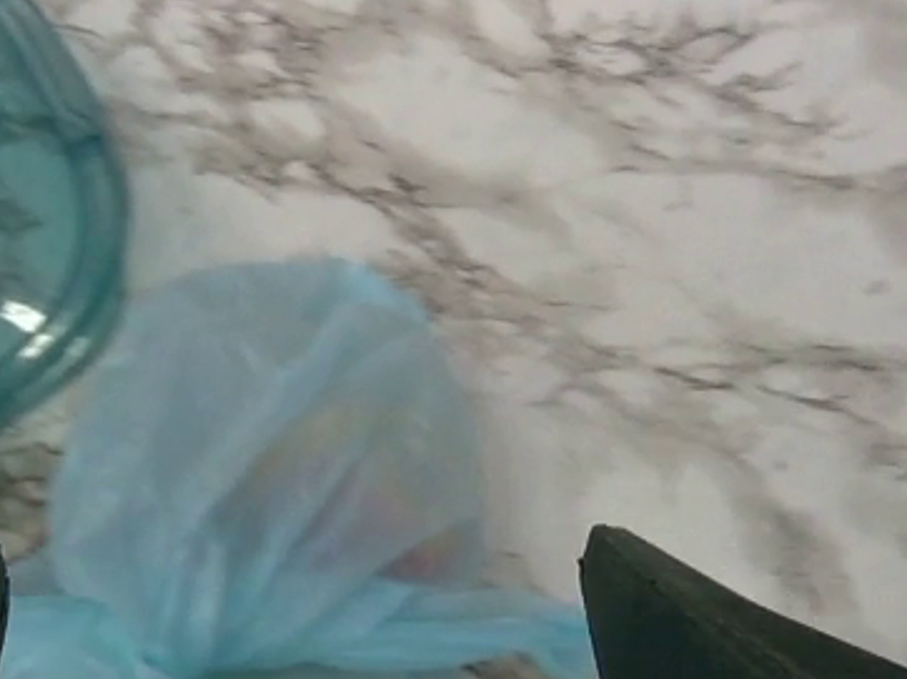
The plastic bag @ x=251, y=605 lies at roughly 30.2 cm from the camera.
